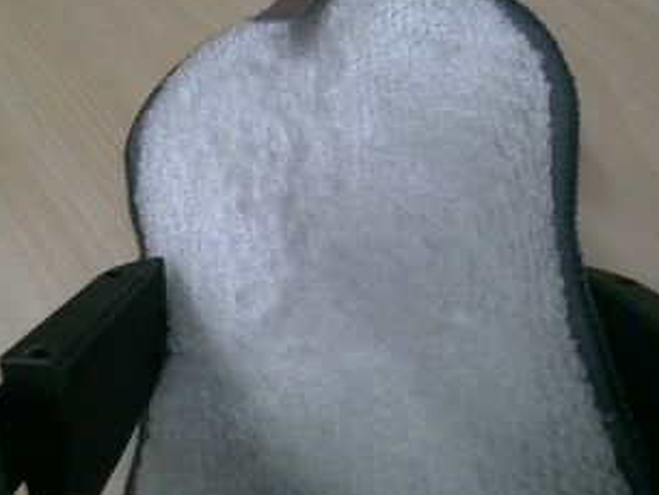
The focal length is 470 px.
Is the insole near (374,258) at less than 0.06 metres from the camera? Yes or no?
no
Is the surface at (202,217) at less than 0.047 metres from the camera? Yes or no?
no
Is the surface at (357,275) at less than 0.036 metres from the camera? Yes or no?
no
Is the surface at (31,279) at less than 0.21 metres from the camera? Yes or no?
yes
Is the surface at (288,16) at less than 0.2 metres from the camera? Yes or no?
yes
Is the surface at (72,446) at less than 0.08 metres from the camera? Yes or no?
yes
